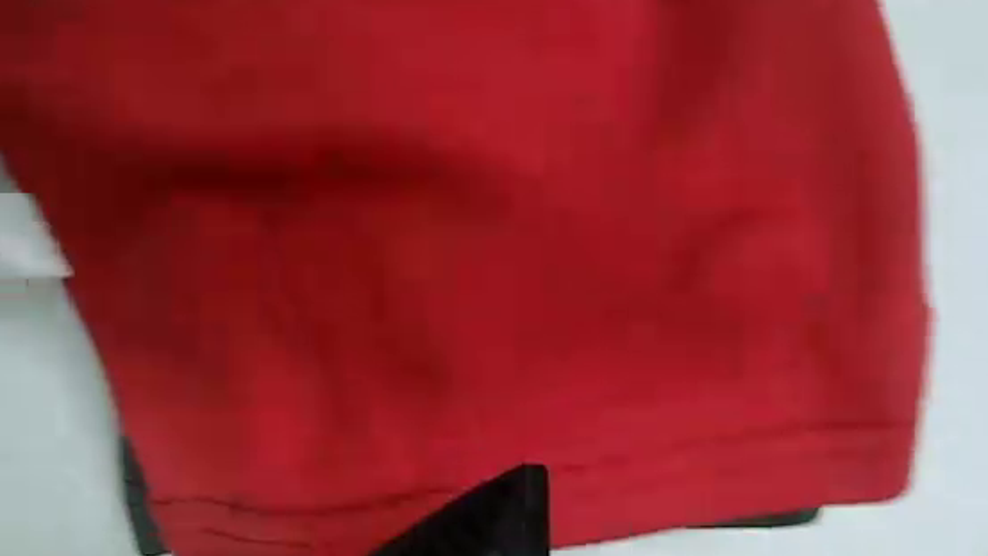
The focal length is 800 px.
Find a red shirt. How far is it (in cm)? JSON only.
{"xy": [485, 219], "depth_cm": 14.2}
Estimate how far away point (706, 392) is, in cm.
14.9
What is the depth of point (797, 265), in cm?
14.5
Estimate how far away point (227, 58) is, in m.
0.126
